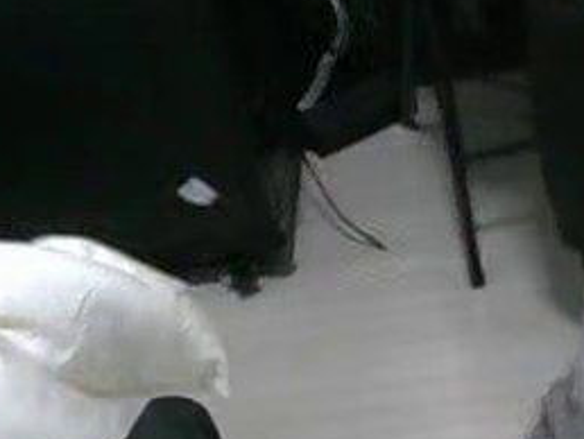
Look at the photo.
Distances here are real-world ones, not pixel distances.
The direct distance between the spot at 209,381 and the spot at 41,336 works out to 0.16 meters.
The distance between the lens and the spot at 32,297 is 0.65 meters.
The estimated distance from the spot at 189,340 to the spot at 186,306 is 0.03 meters.
